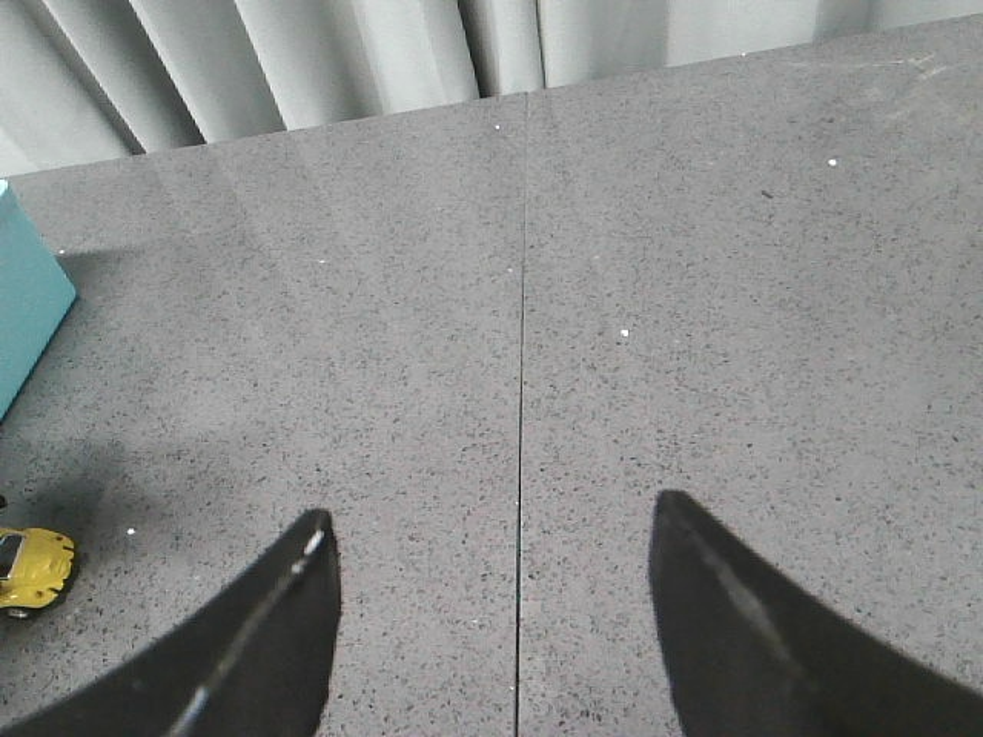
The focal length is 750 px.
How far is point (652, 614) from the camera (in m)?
0.34
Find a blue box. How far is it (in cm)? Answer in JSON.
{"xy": [36, 287], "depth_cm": 54.7}
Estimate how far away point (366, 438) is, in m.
0.44
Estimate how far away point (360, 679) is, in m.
0.35
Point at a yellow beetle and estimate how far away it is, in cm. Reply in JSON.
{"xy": [36, 556], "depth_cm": 39.9}
